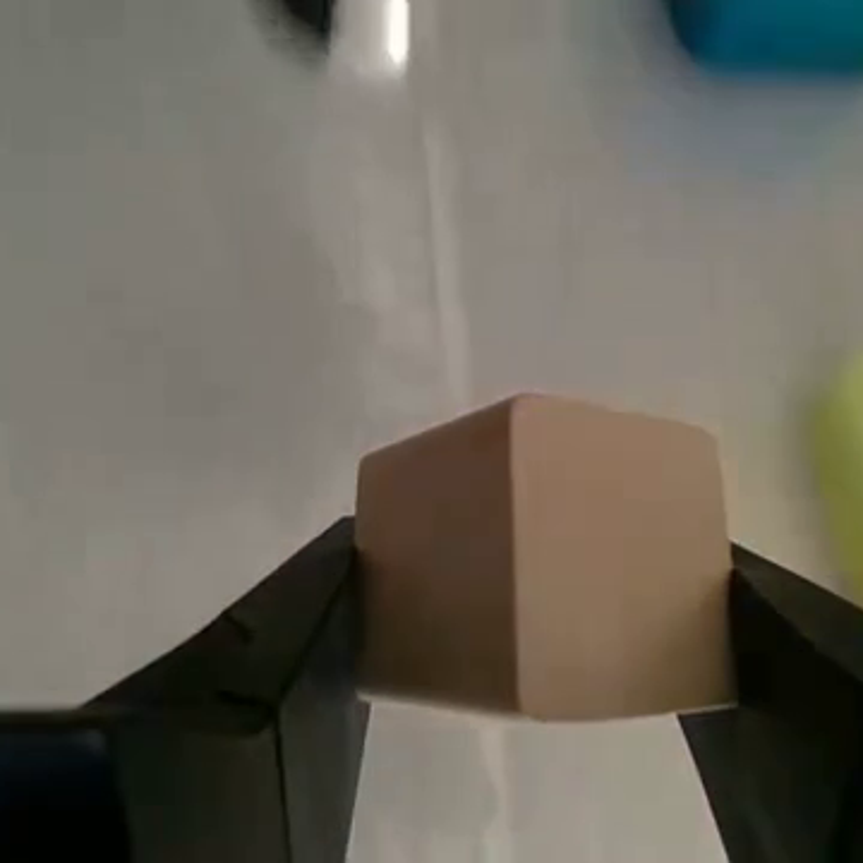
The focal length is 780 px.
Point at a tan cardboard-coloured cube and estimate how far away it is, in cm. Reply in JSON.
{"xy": [545, 540], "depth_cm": 7.3}
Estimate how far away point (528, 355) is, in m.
0.281
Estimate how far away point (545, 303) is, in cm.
29.0
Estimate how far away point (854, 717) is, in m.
0.060
